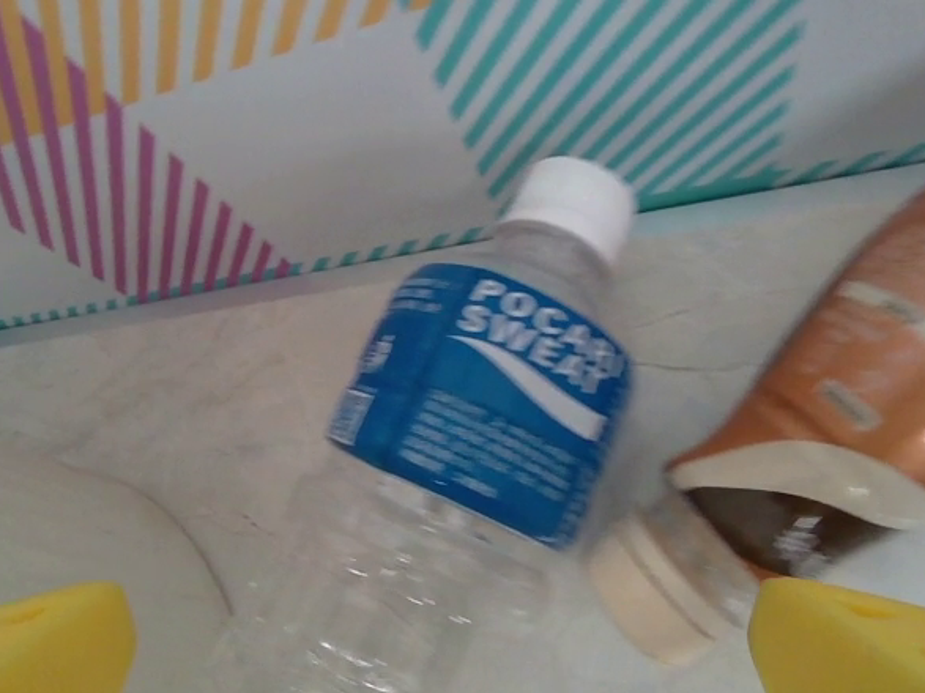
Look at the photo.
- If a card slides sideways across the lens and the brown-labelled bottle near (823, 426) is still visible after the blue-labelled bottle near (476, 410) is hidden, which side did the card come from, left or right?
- Left
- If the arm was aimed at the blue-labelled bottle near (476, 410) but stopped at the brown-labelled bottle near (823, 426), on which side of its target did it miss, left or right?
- Right
